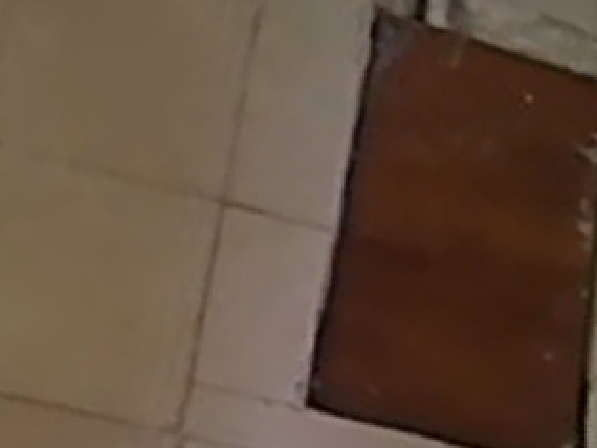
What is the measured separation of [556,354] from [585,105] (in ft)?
1.237

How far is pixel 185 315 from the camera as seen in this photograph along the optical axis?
177.1cm

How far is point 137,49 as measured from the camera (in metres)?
1.872

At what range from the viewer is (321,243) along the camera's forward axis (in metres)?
1.883

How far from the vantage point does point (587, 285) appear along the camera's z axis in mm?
1946

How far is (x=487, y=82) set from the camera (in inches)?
82.33

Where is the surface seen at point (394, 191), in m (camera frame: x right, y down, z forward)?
(0.119, -0.040, 1.956)

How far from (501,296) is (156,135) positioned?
462 mm

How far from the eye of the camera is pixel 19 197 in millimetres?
1775

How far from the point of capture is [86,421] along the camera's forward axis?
167.9 centimetres

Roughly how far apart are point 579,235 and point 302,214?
36.1 cm

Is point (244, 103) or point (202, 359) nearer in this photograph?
point (202, 359)

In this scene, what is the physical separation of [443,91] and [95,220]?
0.525 metres

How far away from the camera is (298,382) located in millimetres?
1782

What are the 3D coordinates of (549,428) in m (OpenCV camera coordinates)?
(0.296, 0.240, 1.845)

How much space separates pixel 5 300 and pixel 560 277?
0.682m

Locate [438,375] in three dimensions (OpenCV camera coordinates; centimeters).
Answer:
(16.4, 17.8, 184.0)

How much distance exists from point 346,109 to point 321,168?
0.098m

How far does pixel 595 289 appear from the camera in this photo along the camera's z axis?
6.392ft

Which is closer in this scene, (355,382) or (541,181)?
(355,382)
